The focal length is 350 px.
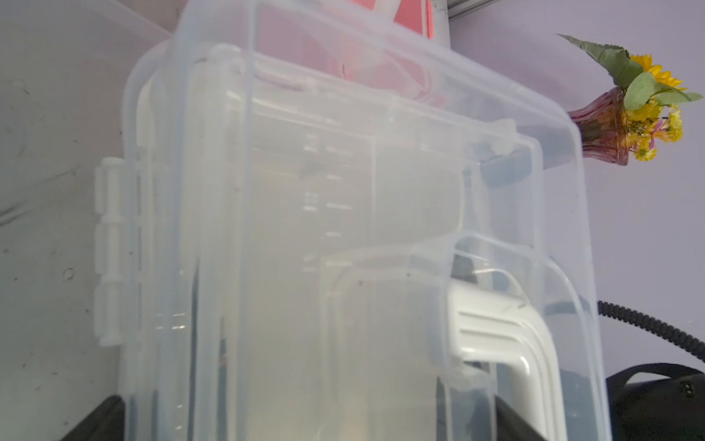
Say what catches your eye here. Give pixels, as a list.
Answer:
- moulded hinge knuckles (108,250)

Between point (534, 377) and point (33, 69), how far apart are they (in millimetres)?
192

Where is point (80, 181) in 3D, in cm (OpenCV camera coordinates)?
(-10.8, -1.4, 12.6)

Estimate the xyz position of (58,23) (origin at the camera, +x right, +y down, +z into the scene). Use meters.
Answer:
(-0.114, -0.072, 0.121)

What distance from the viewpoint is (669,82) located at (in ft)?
1.657

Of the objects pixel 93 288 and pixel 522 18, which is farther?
pixel 522 18

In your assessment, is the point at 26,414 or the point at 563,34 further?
the point at 563,34

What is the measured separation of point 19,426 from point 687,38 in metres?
0.867

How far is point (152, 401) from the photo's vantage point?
87 millimetres

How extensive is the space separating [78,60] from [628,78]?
0.629m

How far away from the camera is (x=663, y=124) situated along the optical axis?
527 mm

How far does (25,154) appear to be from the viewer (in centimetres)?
11.1

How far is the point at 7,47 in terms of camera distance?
10.8 centimetres

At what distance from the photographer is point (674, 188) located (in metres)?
0.610

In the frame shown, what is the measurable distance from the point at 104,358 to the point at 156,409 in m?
0.066

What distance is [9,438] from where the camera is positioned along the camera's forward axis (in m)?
0.104

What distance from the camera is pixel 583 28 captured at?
0.658 m
